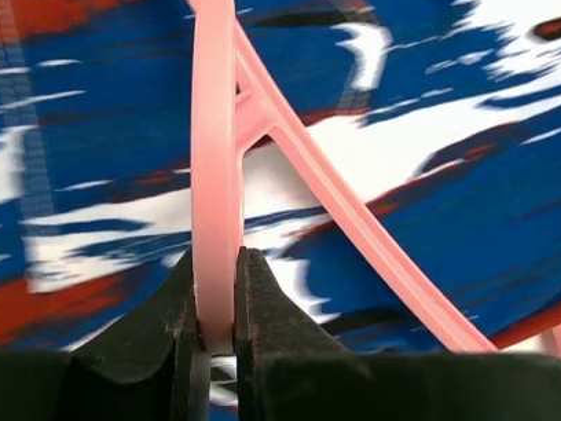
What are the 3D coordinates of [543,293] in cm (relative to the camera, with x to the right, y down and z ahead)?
(11.6, 3.7, 24.5)

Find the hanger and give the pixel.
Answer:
(213, 164)

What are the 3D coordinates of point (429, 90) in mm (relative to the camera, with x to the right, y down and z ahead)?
(63, -51, 232)

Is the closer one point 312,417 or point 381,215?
point 312,417

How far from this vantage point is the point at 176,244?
0.230 m

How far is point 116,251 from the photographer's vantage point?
0.227 meters

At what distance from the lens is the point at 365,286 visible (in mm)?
232

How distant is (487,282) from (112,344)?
0.196 meters

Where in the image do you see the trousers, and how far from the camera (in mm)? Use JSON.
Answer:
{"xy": [492, 68], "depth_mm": 237}

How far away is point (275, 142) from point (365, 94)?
44mm

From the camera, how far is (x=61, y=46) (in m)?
0.226

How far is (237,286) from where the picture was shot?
4.33 inches

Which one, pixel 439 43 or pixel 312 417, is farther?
pixel 439 43

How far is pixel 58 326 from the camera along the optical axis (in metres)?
0.225

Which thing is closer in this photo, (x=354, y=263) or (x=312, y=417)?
(x=312, y=417)

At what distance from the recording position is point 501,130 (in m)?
0.237

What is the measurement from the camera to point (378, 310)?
0.235m

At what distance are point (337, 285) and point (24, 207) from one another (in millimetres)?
138

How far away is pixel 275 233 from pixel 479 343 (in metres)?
0.093
